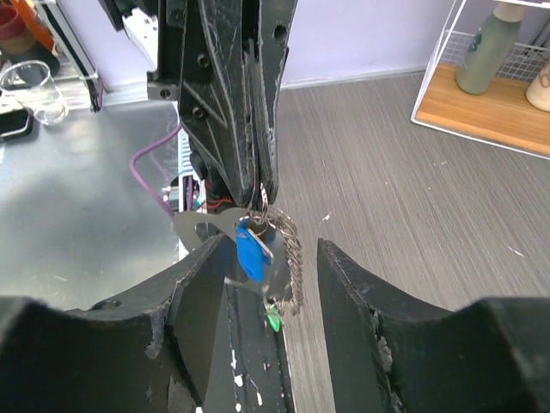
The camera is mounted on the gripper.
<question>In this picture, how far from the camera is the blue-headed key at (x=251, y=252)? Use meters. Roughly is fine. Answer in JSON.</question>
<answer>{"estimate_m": 0.18}</answer>
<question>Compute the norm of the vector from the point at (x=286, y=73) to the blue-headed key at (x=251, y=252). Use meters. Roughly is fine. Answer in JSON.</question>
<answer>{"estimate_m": 0.65}</answer>
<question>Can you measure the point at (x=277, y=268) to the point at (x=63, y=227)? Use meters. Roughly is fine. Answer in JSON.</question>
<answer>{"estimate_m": 0.50}</answer>
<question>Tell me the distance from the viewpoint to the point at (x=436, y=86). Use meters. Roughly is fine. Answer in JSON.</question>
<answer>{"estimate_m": 0.69}</answer>
